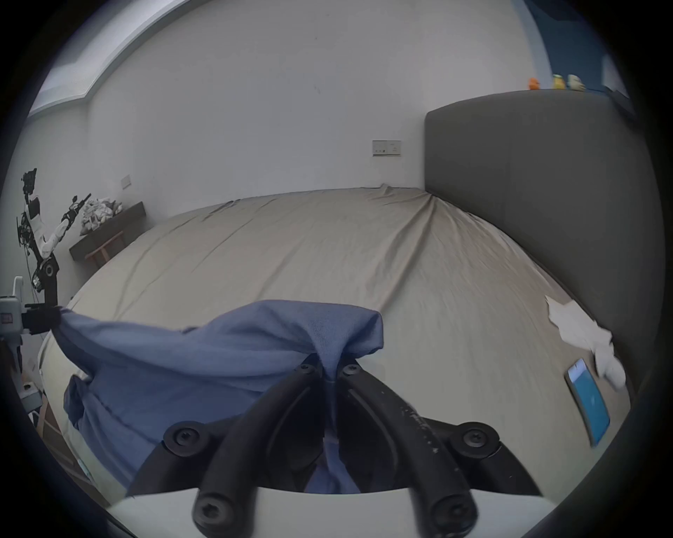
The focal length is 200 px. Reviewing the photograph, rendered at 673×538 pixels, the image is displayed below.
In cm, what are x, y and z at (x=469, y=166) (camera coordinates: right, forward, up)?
(53.7, 62.0, 41.9)

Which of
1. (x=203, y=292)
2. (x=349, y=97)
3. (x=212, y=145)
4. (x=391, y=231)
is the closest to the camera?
(x=203, y=292)

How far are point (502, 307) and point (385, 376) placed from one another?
261 mm

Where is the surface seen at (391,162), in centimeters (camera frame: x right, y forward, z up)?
(33.8, 108.4, 66.0)

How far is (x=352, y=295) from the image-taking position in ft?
1.17

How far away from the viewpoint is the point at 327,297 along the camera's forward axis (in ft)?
1.17

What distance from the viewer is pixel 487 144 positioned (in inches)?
18.50

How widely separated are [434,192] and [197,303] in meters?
1.18

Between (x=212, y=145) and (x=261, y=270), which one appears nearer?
(x=261, y=270)

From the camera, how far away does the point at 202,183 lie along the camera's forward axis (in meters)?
1.10

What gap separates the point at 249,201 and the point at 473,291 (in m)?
1.22

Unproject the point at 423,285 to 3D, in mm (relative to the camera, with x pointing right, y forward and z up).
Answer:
(168, 359, -31)

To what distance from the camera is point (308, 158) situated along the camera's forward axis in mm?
1073

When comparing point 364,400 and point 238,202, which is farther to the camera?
point 238,202

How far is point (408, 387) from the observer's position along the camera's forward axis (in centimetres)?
20.5

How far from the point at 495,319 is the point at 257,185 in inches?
52.83

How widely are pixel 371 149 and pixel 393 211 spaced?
58.5 centimetres

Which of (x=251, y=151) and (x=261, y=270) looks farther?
(x=251, y=151)

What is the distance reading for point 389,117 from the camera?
924 millimetres

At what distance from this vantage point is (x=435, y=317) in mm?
292

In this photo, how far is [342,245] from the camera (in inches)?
20.42

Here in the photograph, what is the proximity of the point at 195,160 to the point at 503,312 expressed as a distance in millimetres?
1689

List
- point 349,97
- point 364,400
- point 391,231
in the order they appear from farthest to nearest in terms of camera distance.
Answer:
point 349,97
point 391,231
point 364,400
